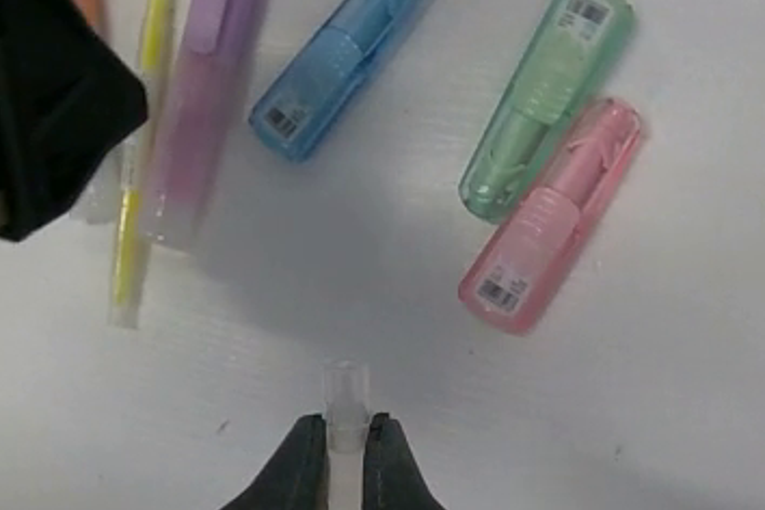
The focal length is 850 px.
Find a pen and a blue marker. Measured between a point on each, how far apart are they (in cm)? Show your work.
Pen: pixel (154, 55), depth ≈ 33.3 cm
Blue marker: pixel (303, 104), depth ≈ 30.4 cm
Offset in the image plane ≈ 6.7 cm
Depth offset = 33.3 − 30.4 = 2.9 cm
Distance = √(offset in the image plane² + depth offset²) = √(6.7² + 2.9²) = 7.3 cm
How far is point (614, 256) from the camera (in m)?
0.284
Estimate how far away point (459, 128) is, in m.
0.300
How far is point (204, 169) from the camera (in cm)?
32.1
